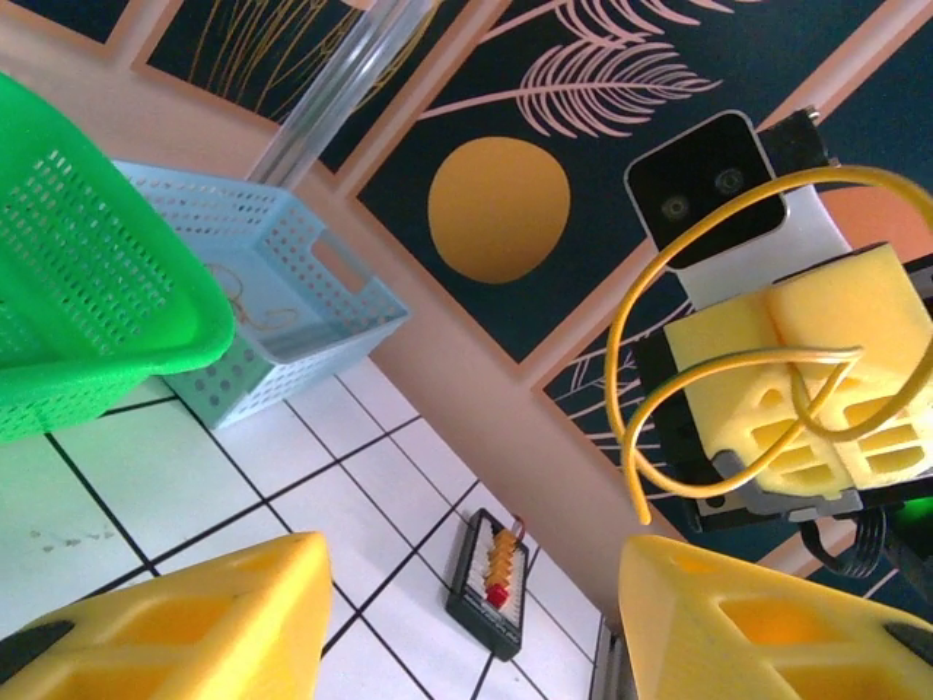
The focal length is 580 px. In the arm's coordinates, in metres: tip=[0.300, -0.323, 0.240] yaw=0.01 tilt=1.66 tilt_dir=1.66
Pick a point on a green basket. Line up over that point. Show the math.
Green basket: pixel (108, 305)
Spot straight below the gripper: below the picture
Gap right in the picture ≈ -0.154 m
Gap up in the picture ≈ 0.279 m
Picture right, in the arm's axes = (cos(yaw), sin(yaw)) = (cos(0.01), sin(0.01)) = (1.000, 0.010)
Picture up, in the arm's axes = (-sin(yaw), cos(yaw)) = (-0.010, 1.000)
Move = gap right × picture right + gap up × picture up = -0.154 × (1.000, 0.010) + 0.279 × (-0.010, 1.000) = (-0.157, 0.277) m
Target = tip + move = (0.300, -0.323) + (-0.157, 0.277) = (0.143, -0.046) m
Distance to move = √((-0.157)² + 0.277²) = 0.318 m
Lined up before moving (within 0.02 m)? 0.318 ≥ 0.02, so no
